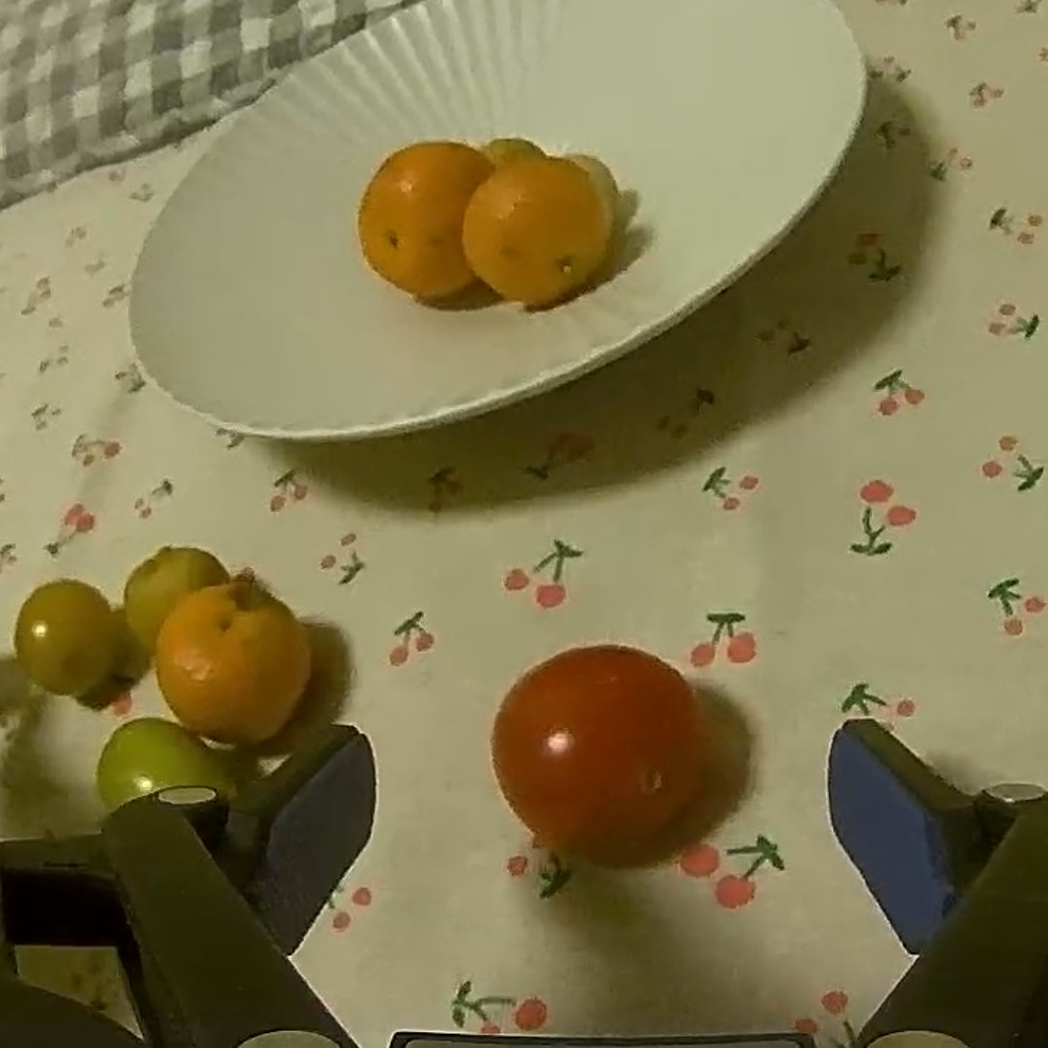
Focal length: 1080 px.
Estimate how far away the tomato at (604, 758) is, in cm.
18.3
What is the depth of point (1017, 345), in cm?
23.0
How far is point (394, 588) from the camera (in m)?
0.24
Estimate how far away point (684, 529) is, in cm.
22.5
